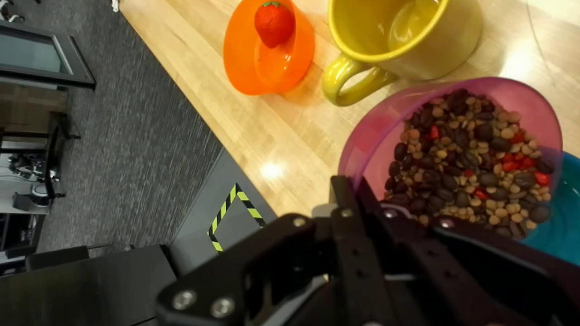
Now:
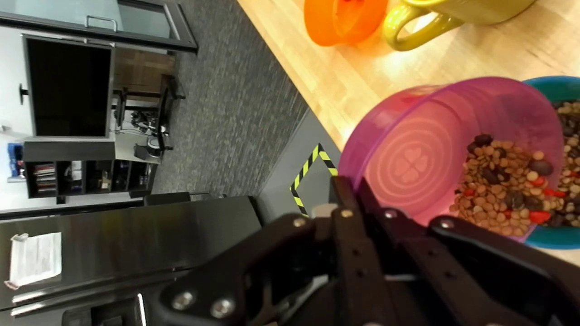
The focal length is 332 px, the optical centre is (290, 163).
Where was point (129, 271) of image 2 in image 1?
out of view
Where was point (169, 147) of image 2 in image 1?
[61, 194]
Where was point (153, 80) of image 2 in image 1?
[39, 119]
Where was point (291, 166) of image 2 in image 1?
[207, 208]
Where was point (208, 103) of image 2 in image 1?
[109, 143]
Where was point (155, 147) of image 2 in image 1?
[42, 195]
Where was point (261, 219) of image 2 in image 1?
[176, 271]
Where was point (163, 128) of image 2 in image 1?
[52, 173]
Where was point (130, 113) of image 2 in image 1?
[8, 156]
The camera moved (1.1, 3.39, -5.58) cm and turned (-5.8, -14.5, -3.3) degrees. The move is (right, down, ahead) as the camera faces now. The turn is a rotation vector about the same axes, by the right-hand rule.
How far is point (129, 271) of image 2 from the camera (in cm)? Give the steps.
In image 1: out of view, so can't triangulate
Depth ≈ 194.1 cm
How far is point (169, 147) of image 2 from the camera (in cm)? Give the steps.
In image 1: (61, 194)
Lens distortion: small
Corrected for the turn = (61, 194) rotated by (5.8, 14.5, 3.3) degrees = (169, 149)
Shift in y = 149 - 147 = 2 px, too small to triangulate
Depth ≈ 494.7 cm
